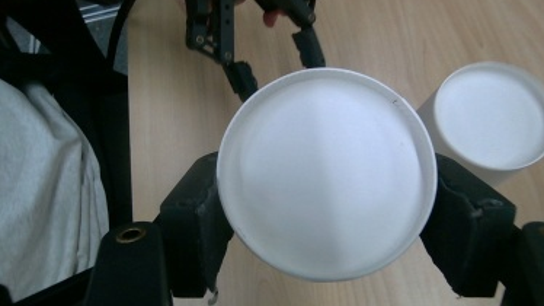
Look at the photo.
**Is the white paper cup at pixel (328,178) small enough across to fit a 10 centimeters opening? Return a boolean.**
True

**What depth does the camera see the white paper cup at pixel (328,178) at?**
8.1 centimeters

